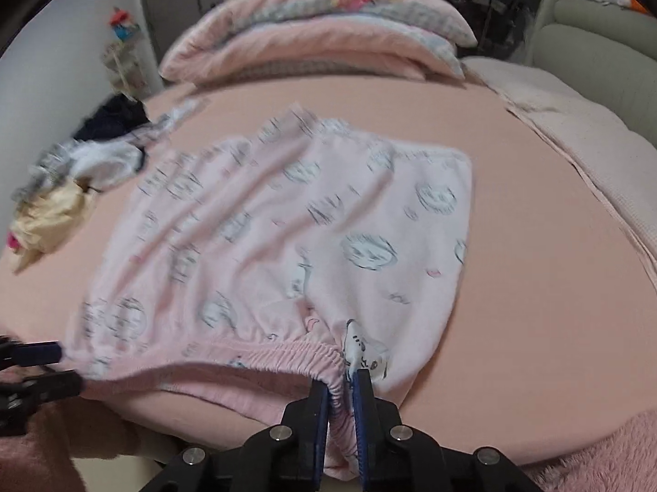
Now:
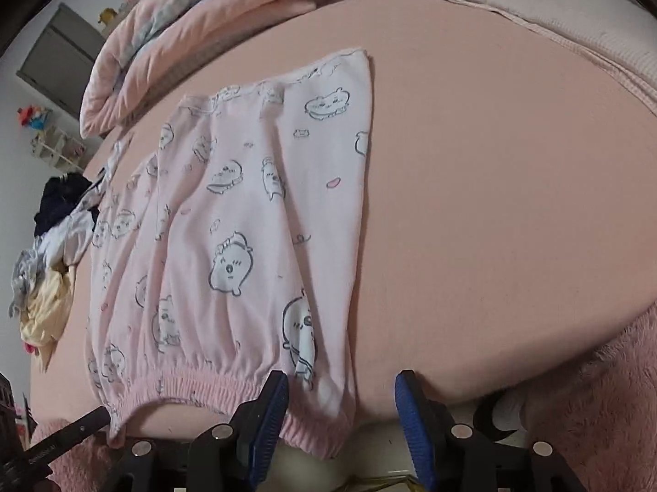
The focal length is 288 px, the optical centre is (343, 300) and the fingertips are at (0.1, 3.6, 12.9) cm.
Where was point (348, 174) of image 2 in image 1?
[447, 272]
